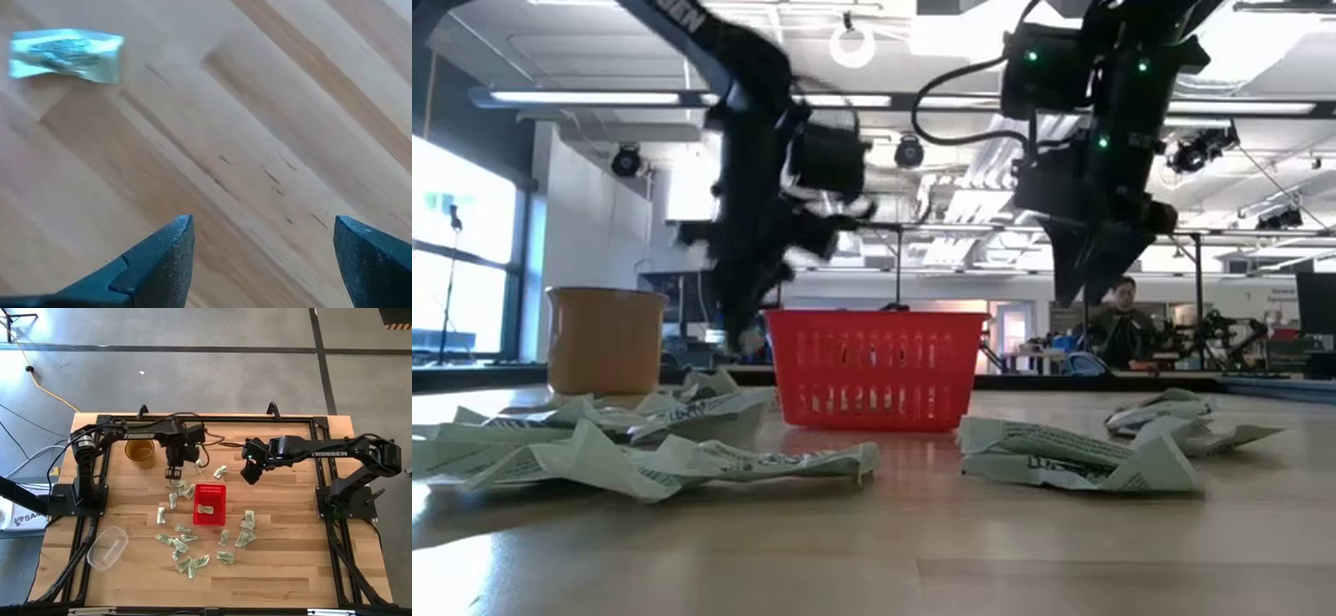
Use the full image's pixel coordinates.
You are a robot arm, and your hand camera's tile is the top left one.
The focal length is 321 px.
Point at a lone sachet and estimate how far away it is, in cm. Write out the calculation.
Pixel: (67, 54)
Edge pixels: (10, 52), (119, 57)
Span in pixels = √((119 - 10)² + (57 - 52)²) = 109 px
Physical span ≈ 6.1 cm
Distance from the camera = focal length · physical span / span in pixels = 321 · 6.1 / 109 = 18.0 cm
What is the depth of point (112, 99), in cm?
19.0
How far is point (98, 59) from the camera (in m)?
0.185
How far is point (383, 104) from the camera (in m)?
0.209
